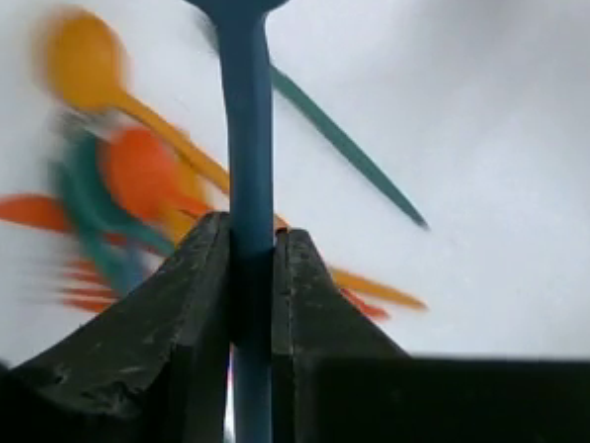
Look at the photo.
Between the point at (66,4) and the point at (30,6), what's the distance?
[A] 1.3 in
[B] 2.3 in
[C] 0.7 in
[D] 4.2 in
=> [C] 0.7 in
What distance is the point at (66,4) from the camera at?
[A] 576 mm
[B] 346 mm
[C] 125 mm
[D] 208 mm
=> [B] 346 mm
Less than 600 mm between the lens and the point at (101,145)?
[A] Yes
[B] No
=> [A] Yes
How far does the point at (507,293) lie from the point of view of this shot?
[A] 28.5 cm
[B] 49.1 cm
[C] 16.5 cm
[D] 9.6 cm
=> [B] 49.1 cm
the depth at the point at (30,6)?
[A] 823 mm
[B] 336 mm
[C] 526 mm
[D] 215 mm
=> [B] 336 mm
